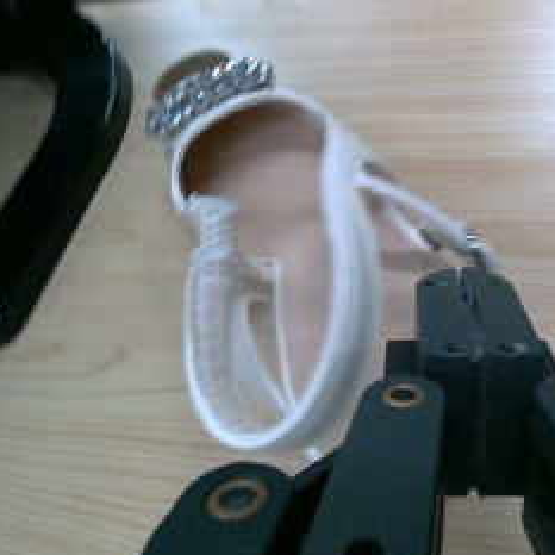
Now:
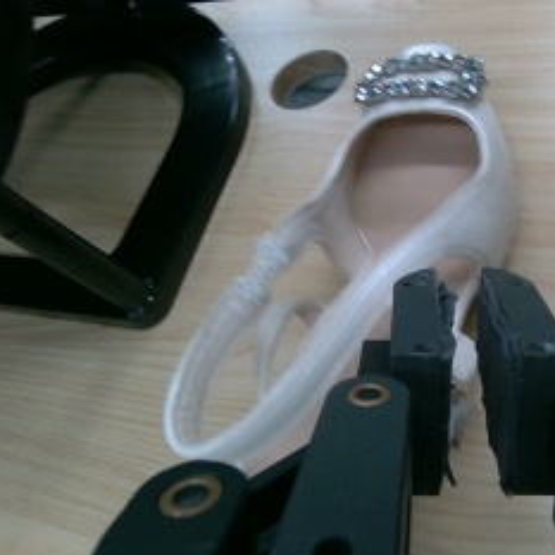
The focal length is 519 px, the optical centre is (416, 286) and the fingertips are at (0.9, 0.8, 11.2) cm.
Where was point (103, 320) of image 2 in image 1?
out of view
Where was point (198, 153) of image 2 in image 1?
[65, 159]
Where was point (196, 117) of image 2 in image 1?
[66, 122]
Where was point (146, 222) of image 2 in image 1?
[0, 234]
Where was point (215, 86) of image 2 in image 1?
[90, 89]
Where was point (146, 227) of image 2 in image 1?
[0, 239]
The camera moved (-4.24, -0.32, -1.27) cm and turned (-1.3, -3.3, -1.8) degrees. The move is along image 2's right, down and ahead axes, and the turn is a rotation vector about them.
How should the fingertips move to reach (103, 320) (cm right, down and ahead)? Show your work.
Match in image 1: out of view, so can't triangulate
Depth ≈ 25.1 cm
Right of the camera ≈ -15.3 cm
Down from the camera ≈ 1.6 cm
Offset = (right, down, depth) - fingertips = (-15.3, 1.6, 25.1) - (0.9, 0.8, 11.2) = (-16.2, 0.8, 13.9) cm
If I closed now, would that point be between the fingertips? no
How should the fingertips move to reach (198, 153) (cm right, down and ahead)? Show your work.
Match in image 1: (65, 159)
Lens distortion: small
Without the rotation = (65, 159) rotated by (1.3, 3.3, 1.8) degrees = (109, 141)
Shift in x = 109 - 198 = -89 px
Pixels from centre = 109 - 416 = -307 px
Depth = (focal length * move right - pixels from centre * move ahead) / shift = (519 * (-4.24) - (-307) * (-1.27)) / (-89) = (-2200.56 - 389.89) / (-89) = -2590.45 / (-89) = 29.1 cm
Right of the camera = (x - centre x) * depth / focal length = (198 - 416) * 29.1 / 519 = -12.2 cm
Down from the camera = (y - centre y) * depth / focal length = (153 - 286) * 29.1 / 519 = -7.5 cm
Offset = (right, down, depth) - fingertips = (-12.2, -7.5, 29.1) - (0.9, 0.8, 11.2) = (-13.1, -8.3, 17.9) cm
If I closed now, would that point be between the fingertips? no
